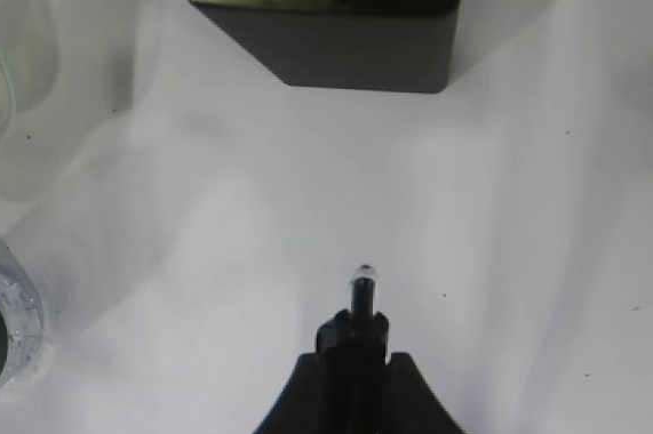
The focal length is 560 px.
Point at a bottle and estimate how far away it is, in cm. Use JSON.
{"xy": [15, 305], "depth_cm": 26.2}
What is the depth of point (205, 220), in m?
0.263
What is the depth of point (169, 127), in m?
0.261
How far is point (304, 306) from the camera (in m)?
0.260
